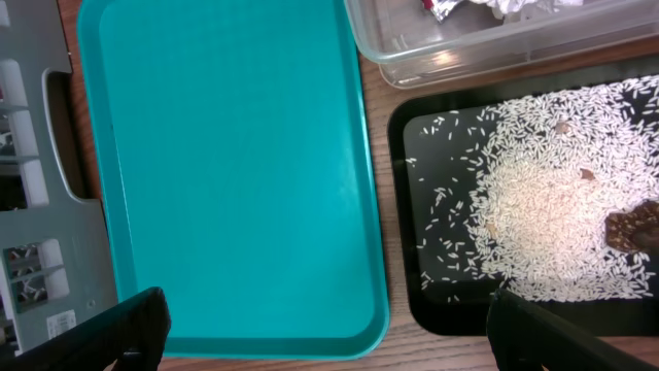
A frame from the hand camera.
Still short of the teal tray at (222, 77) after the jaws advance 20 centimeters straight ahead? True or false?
true

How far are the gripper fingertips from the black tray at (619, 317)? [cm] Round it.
29 centimeters

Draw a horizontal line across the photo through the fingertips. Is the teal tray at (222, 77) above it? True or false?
true

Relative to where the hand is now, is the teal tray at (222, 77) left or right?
left

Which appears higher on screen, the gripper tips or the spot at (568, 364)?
the gripper tips

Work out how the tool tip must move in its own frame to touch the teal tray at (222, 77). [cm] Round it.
11 centimeters left, 3 centimeters up, 28 centimeters forward

